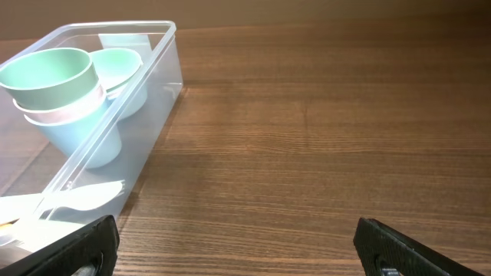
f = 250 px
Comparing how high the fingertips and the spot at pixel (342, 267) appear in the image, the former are higher.
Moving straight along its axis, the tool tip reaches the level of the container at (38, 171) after 0.182 m.
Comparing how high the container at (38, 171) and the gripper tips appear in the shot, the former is higher.
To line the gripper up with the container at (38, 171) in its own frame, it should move 0.251 m left and 0.092 m down.
